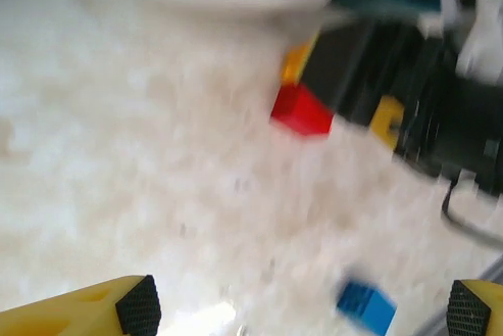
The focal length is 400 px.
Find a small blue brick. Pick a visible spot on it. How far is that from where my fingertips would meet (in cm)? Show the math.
Where the fingertips would meet: pixel (303, 298), depth ≈ 9.4 cm
Small blue brick: pixel (362, 303), depth ≈ 34.7 cm
Ahead = object depth − fingertip depth = 34.7 − 9.4 = 25.3 cm
Right of the fingertips ≈ 5.3 cm
Down from the fingertips ≈ 9.8 cm
Total distance = √(ahead² + right² + down²) = √(25.3² + 5.3² + 9.8²) = 27.6 cm
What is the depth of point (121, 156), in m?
0.25
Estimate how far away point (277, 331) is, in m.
0.32
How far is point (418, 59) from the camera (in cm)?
20.7
